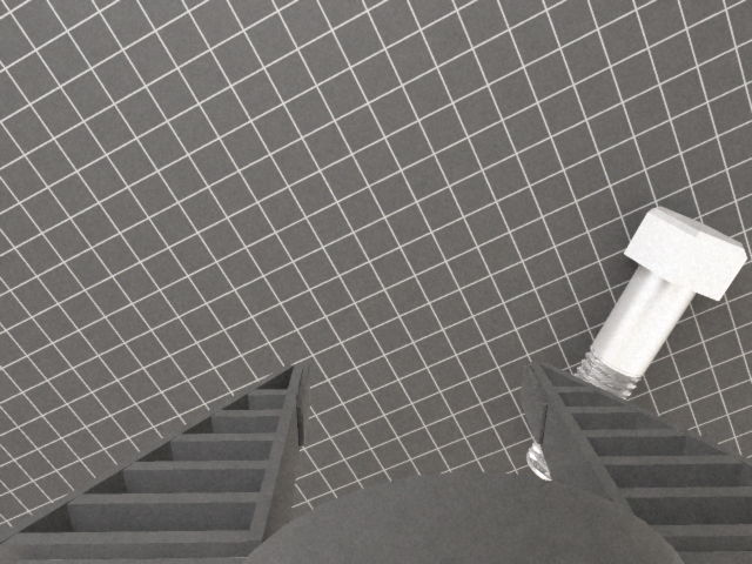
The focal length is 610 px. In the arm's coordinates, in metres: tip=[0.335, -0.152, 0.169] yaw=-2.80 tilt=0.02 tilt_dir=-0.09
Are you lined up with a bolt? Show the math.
Bolt: pixel (655, 301)
Spot straight below the gripper: (401, 244)
Offset right in the image ≈ 0.081 m
Offset up in the image ≈ -0.011 m
Image right, in the arm's axes = (cos(yaw), sin(yaw)) = (cos(-2.80), sin(-2.80)) = (-0.942, -0.335)
Image up, in the arm's axes = (-sin(yaw), cos(yaw)) = (0.335, -0.942)
Move = offset right × image right + offset up × image up = 0.081 × (-0.942, -0.335) + (-0.011) × (0.335, -0.942) = (-0.080, -0.017) m
Goal = tip + move = (0.335, -0.152) + (-0.080, -0.017) = (0.255, -0.169) m
Length of the move = √((-0.080)² + (-0.017)²) = 0.082 m
Lined up (within 0.02 m)? 0.082 ≥ 0.02, so no
